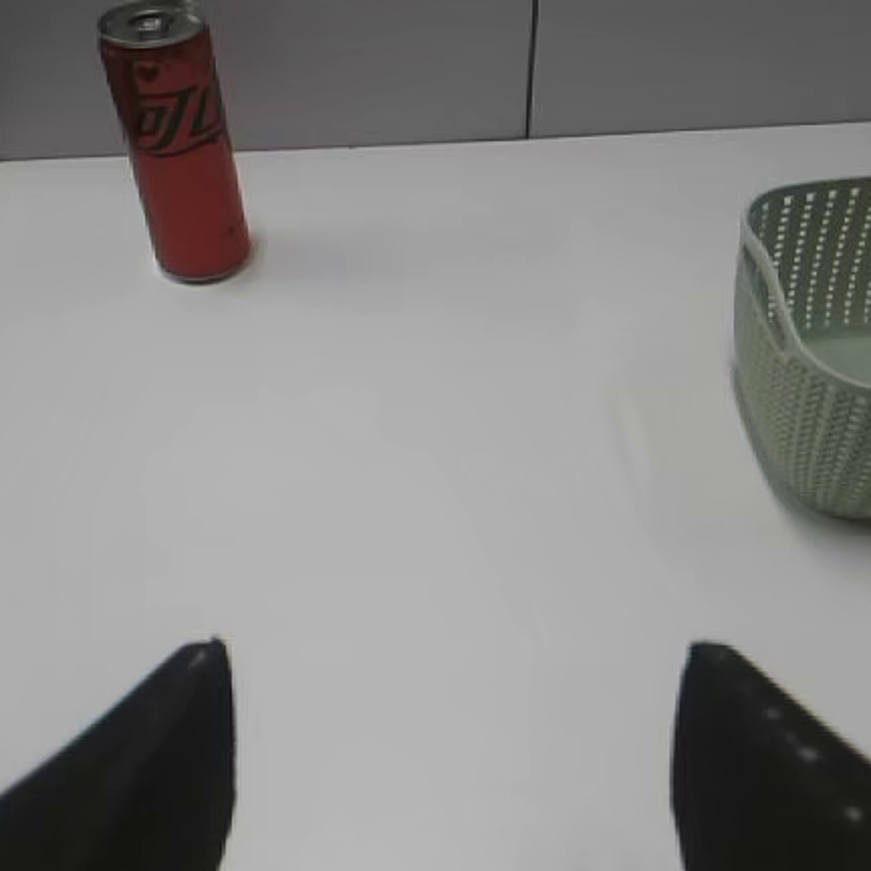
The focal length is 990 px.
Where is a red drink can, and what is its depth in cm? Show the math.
Pixel: (178, 144)
Edge pixels: (130, 152), (226, 128)
Size in the image = √((226 − 130)² + (152 − 128)²) = 99 px
True size ≈ 5.1 cm
Distance = focal length × true size ÷ size in the image = 990 × 5.1 ÷ 99 = 51.0 cm
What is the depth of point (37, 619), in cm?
41.5
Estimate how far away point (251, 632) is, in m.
0.413
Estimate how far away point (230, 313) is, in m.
0.560
